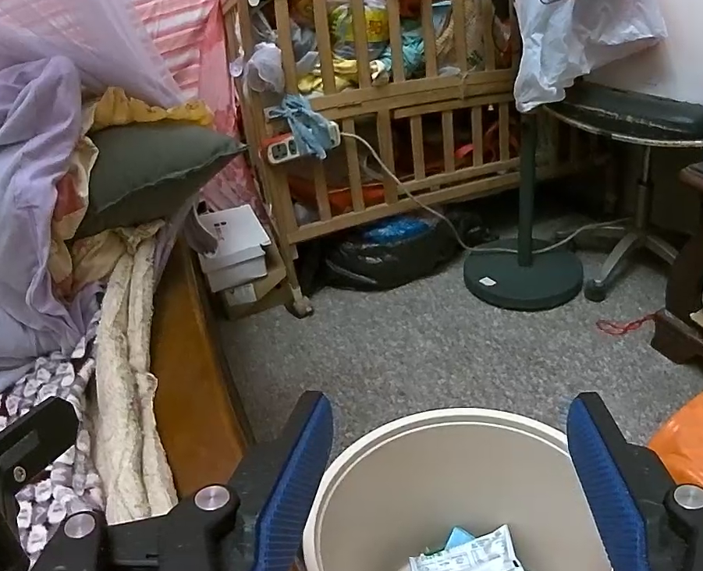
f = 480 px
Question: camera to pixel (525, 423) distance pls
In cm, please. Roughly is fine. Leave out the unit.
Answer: 42

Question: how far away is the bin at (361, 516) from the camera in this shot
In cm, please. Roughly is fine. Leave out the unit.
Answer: 43

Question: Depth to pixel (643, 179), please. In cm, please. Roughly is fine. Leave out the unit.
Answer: 110

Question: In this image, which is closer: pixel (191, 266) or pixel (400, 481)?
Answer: pixel (400, 481)

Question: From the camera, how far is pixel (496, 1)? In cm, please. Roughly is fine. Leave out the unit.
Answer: 107

